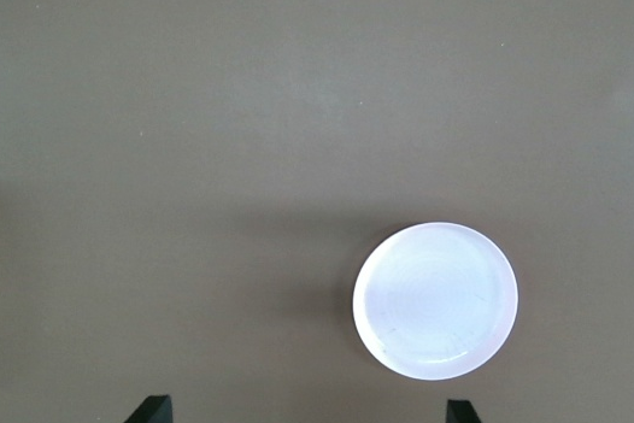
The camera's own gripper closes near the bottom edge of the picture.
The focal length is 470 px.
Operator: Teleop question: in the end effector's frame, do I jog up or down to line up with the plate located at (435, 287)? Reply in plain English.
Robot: Shift down.
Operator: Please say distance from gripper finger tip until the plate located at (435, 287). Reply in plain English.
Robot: Estimated at 15.3 in.
